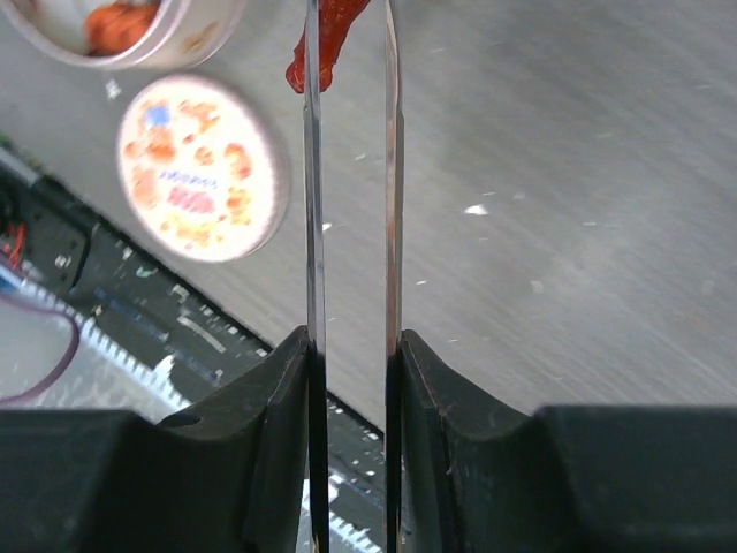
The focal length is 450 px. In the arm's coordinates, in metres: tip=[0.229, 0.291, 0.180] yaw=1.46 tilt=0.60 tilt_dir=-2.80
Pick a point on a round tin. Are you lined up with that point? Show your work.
Round tin: at (203, 184)
Where the gripper would land if it went straight down: (431, 227)
Error right in the picture ≈ -0.163 m
Error up in the picture ≈ 0.023 m
Picture right, in the arm's axes = (cos(yaw), sin(yaw)) = (cos(1.46), sin(1.46)) = (0.111, 0.994)
Picture up, in the arm's axes = (-sin(yaw), cos(yaw)) = (-0.994, 0.111)
Move = error right × picture right + error up × picture up = -0.163 × (0.111, 0.994) + 0.023 × (-0.994, 0.111) = (-0.041, -0.159) m
Target = tip + move = (0.229, 0.291) + (-0.041, -0.159) = (0.188, 0.132) m
Distance to move = √((-0.041)² + (-0.159)²) = 0.164 m
Lined up (within 0.02 m)? 0.164 ≥ 0.02, so no
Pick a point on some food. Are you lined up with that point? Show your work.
Food: at (116, 25)
Where the gripper would land if it went straight down: (431, 227)
Error right in the picture ≈ -0.195 m
Error up in the picture ≈ 0.122 m
Picture right, in the arm's axes = (cos(yaw), sin(yaw)) = (cos(1.46), sin(1.46)) = (0.111, 0.994)
Picture up, in the arm's axes = (-sin(yaw), cos(yaw)) = (-0.994, 0.111)
Move = error right × picture right + error up × picture up = -0.195 × (0.111, 0.994) + 0.122 × (-0.994, 0.111) = (-0.143, -0.180) m
Target = tip + move = (0.229, 0.291) + (-0.143, -0.180) = (0.086, 0.111) m
Distance to move = √((-0.143)² + (-0.180)²) = 0.230 m
Lined up (within 0.02 m)? 0.230 ≥ 0.02, so no
